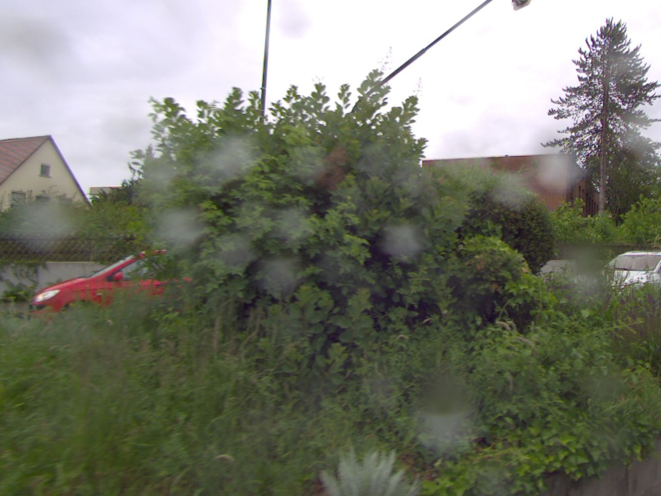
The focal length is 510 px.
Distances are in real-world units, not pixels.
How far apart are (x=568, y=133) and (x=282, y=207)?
4207 cm

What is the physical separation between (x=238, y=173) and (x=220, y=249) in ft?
1.70

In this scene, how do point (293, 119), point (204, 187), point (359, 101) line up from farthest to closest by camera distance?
point (293, 119)
point (359, 101)
point (204, 187)

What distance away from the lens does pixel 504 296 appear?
3.32m

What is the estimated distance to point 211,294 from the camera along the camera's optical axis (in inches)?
125

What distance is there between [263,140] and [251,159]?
5.9 inches

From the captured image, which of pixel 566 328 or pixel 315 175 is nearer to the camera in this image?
pixel 315 175

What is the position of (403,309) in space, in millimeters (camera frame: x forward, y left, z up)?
(3902, -562, -452)

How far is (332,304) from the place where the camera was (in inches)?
135

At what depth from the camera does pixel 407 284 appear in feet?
11.0

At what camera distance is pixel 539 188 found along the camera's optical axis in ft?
134

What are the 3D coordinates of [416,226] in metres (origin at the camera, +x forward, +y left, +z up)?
(3.68, -0.62, 0.15)

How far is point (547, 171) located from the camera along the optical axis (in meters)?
40.5

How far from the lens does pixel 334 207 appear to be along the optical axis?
3242 mm

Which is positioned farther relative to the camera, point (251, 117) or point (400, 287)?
point (251, 117)

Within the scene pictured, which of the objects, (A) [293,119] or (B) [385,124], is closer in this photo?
(B) [385,124]

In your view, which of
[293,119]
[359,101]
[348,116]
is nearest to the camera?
[359,101]

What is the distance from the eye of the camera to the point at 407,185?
133 inches

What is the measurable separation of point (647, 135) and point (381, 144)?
42243mm

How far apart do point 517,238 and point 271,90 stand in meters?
2.58

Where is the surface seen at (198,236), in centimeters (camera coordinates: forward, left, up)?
(334, 82, 7)

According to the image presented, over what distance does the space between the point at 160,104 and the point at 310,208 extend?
1198 millimetres

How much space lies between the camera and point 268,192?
3.38 meters
